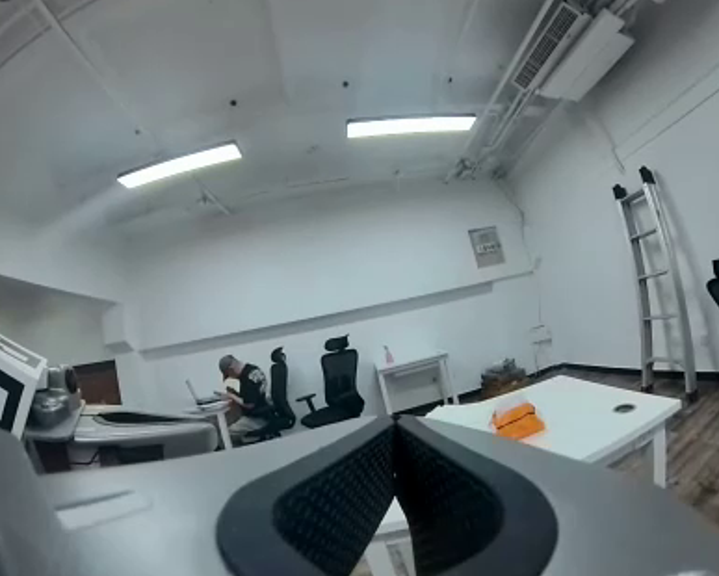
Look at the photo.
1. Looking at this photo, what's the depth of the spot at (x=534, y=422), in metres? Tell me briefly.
Roughly 0.57 m from the viewpoint.
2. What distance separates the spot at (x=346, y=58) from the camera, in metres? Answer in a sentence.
It's 1.84 m away.
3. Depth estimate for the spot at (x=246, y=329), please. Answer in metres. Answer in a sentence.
I'd estimate 3.04 m.
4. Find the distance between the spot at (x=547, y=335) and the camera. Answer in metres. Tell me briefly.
Roughly 2.90 m.
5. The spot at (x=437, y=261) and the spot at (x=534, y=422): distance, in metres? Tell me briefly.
About 2.69 m, straight-line.
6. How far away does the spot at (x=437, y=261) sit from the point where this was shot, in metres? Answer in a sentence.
It's 3.14 m away.
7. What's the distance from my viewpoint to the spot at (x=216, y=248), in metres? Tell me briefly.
3.18 m from the camera.
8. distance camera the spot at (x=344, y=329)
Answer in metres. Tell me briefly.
Looks like 3.07 m.
